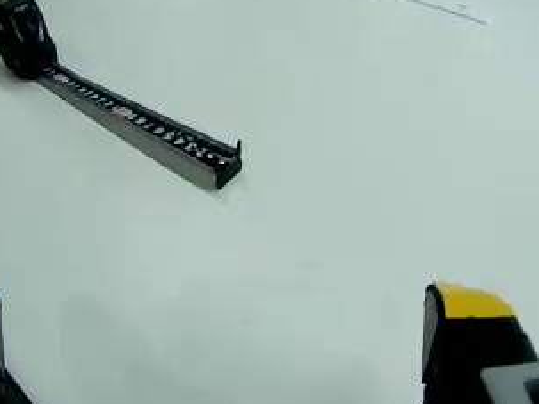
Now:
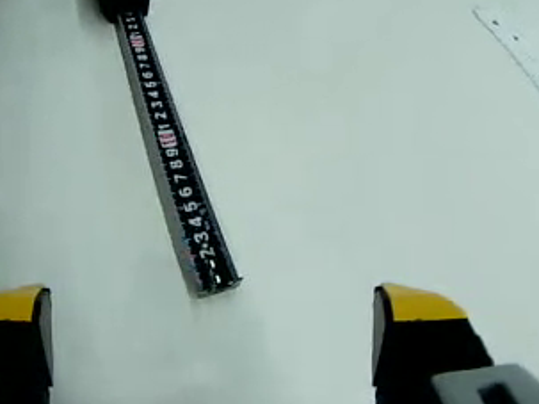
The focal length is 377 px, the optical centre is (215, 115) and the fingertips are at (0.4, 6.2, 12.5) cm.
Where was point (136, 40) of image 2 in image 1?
[59, 77]
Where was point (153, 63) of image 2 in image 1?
[82, 82]
